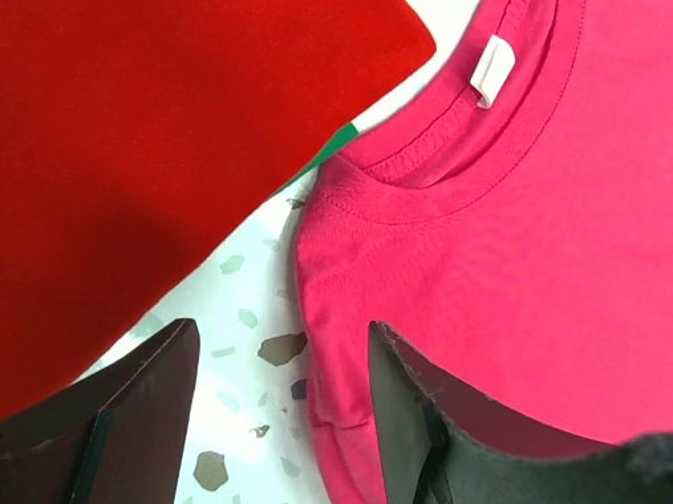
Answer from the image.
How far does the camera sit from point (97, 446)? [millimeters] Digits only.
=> 75
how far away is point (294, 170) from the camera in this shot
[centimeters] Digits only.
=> 18.1
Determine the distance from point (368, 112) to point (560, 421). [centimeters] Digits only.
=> 23.0
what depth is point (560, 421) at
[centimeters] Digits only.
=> 33.0
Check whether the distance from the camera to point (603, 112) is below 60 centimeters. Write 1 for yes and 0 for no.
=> 1
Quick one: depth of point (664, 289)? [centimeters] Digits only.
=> 34.7
